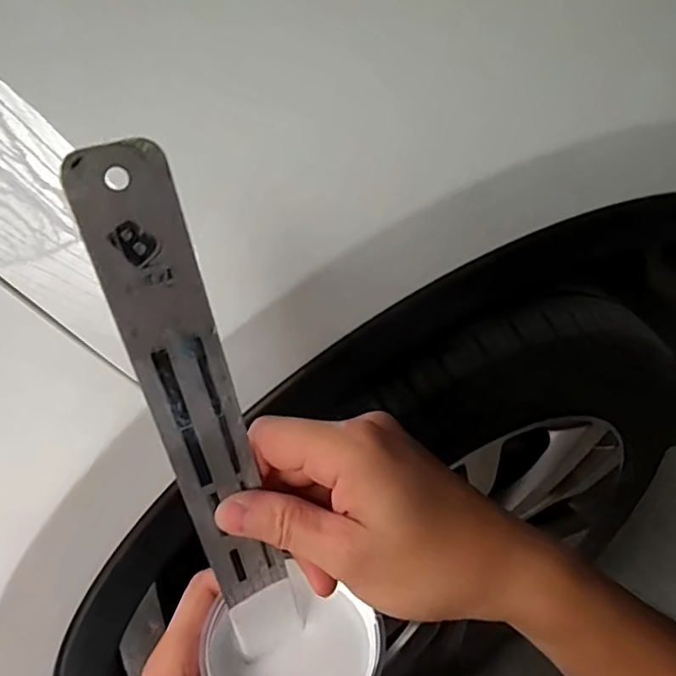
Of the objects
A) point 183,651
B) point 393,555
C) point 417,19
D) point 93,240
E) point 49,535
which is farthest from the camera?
point 417,19

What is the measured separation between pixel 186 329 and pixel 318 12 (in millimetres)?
455

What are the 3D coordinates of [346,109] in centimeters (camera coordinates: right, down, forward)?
(0.9, -24.3, 59.2)

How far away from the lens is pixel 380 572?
0.688 feet

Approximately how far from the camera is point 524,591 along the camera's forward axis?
0.684 ft

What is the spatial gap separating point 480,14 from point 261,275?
13.86 inches

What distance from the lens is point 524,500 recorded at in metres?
0.672

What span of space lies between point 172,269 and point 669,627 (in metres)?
0.233

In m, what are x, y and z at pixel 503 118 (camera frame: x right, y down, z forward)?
(0.181, -0.241, 0.610)

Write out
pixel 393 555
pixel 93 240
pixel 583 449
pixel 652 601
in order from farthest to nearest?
pixel 652 601 → pixel 583 449 → pixel 393 555 → pixel 93 240

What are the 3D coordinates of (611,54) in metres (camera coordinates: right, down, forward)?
(0.284, -0.294, 0.576)

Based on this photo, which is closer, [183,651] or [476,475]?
[183,651]

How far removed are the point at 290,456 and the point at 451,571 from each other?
0.248ft

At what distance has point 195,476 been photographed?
22.2cm

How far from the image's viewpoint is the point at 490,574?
209 mm

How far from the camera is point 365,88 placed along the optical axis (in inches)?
22.85

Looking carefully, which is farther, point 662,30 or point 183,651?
point 662,30

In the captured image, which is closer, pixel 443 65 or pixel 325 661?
pixel 325 661

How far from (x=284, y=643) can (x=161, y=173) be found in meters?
0.239

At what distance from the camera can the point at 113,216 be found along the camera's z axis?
169 mm

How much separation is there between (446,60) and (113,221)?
1.689 ft

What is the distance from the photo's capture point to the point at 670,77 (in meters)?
0.577

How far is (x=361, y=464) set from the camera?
0.214m
